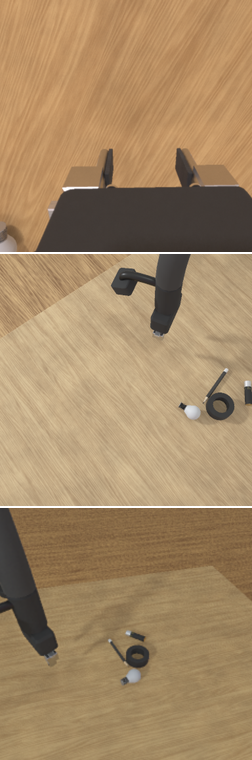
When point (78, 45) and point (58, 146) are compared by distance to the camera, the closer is point (78, 45).
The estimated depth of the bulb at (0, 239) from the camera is twenty centimetres.
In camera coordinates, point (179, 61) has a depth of seventeen centimetres.
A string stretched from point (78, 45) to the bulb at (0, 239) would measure eighteen centimetres.
